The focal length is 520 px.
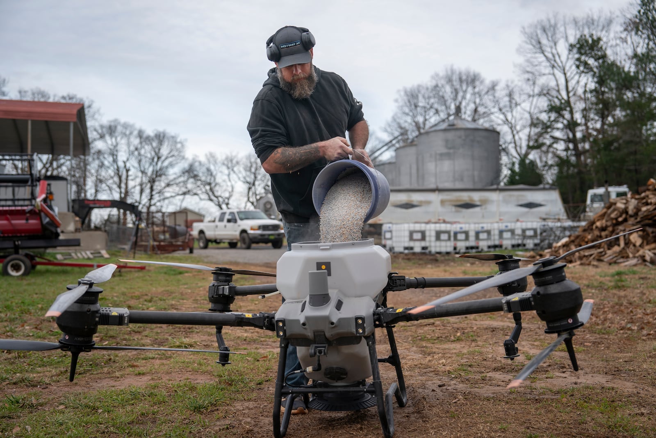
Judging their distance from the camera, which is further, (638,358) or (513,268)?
(638,358)

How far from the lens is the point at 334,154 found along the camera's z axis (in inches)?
113

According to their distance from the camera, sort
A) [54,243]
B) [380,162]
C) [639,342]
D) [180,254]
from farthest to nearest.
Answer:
[380,162] → [180,254] → [54,243] → [639,342]

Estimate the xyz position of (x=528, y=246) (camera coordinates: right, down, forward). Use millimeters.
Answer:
(6469, 872, 16859)

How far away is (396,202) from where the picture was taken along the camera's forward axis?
1892cm

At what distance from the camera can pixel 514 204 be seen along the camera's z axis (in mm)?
19391

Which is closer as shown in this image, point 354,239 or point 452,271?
point 354,239

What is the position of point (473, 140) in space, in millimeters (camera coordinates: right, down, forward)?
(7412, -4014, 26672)

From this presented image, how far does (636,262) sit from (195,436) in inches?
424

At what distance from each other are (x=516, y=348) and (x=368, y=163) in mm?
1263

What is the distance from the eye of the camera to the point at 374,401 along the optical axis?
273 cm

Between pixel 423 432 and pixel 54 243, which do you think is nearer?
pixel 423 432

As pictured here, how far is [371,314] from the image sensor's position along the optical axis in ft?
7.45

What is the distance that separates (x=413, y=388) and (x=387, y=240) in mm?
13733

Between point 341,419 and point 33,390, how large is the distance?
2.09 meters

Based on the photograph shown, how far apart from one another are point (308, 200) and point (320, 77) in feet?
2.52

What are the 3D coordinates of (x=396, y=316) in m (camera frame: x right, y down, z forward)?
(0.29, 0.42, 2.25)

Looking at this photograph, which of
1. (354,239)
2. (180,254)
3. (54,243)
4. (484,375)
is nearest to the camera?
(354,239)

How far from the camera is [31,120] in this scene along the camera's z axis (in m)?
14.9

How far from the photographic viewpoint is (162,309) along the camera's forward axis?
275 inches

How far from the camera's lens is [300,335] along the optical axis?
2.26m

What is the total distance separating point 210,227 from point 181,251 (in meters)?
2.60

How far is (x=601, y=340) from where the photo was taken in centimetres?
475
